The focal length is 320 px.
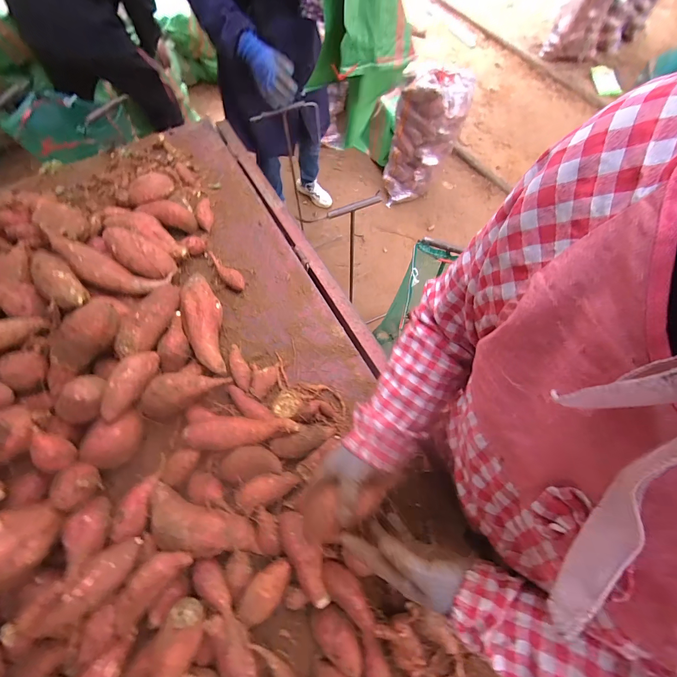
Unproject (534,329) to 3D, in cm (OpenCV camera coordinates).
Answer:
(13.0, -0.6, 21.4)

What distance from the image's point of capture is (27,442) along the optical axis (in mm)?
531

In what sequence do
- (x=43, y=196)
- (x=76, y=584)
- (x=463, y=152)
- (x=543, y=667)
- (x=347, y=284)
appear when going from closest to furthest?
(x=543, y=667) → (x=76, y=584) → (x=43, y=196) → (x=347, y=284) → (x=463, y=152)

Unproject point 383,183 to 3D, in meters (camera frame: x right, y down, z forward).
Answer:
(0.267, -0.929, 1.929)

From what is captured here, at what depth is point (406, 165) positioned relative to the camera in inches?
68.28

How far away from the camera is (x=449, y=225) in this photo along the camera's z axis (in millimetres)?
1841

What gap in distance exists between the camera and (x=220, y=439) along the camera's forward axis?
58.7 centimetres

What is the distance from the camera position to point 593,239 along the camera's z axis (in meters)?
0.183

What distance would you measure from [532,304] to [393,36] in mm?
1085

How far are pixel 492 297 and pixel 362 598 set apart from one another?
506 millimetres

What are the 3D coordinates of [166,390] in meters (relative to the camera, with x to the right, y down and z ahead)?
(-0.316, 0.096, 0.591)

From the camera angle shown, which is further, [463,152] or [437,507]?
[463,152]

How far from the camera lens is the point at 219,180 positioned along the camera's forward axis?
0.935 meters

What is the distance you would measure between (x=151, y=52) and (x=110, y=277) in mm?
1744

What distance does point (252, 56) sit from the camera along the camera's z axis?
3.114 ft

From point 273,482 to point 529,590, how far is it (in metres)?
0.390

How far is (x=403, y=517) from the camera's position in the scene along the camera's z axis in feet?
1.920

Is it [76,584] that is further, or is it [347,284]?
[347,284]

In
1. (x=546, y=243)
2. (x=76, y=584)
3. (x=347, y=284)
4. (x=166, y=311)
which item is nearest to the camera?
(x=546, y=243)

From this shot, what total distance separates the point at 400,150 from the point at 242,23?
0.988 m

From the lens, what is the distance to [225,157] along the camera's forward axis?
978 mm

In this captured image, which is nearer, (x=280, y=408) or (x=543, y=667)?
(x=543, y=667)

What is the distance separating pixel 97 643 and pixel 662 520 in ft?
2.394
